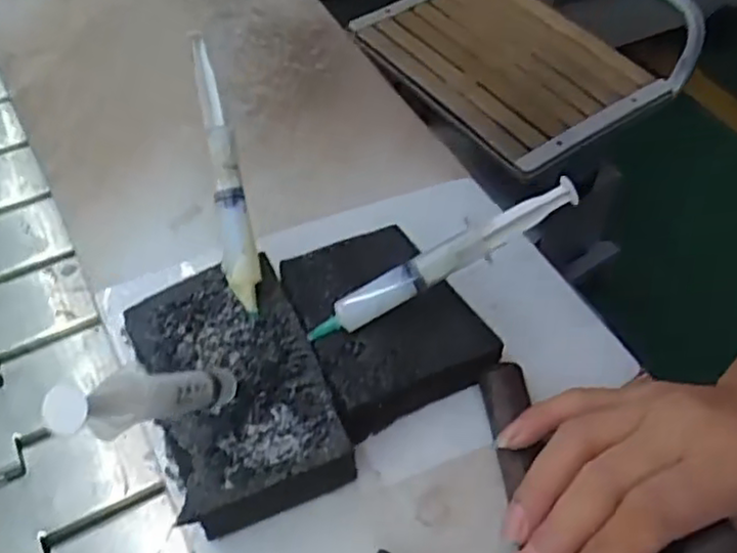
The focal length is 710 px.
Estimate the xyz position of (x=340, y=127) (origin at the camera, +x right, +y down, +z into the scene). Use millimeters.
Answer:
(-20, -104, 495)

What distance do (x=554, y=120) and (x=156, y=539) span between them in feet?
2.52

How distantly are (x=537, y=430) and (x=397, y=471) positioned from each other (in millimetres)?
72

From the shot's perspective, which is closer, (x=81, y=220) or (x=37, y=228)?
(x=81, y=220)

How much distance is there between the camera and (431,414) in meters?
0.37

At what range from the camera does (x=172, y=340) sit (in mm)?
359

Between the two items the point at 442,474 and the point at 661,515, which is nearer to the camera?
the point at 661,515

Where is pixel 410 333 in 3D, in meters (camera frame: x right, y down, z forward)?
(0.022, 0.029, 0.362)

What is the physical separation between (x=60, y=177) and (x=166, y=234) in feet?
0.33

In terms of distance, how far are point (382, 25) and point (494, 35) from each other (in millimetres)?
164

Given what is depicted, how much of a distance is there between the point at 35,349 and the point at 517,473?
30.8 cm

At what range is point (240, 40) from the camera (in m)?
0.55

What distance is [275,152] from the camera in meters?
0.49

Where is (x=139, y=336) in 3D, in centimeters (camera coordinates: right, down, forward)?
(-11.5, 3.0, 35.9)

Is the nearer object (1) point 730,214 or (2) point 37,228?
(2) point 37,228

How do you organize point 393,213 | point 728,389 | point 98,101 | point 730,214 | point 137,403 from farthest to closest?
point 730,214
point 98,101
point 393,213
point 728,389
point 137,403

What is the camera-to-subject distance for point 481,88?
0.97 m

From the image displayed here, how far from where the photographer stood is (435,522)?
336 mm

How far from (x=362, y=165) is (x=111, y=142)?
0.17m

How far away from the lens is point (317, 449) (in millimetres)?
319

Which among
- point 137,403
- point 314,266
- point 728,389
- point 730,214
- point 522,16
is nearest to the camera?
point 137,403

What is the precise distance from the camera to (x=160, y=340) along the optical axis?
356 millimetres

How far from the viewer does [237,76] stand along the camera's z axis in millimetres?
519
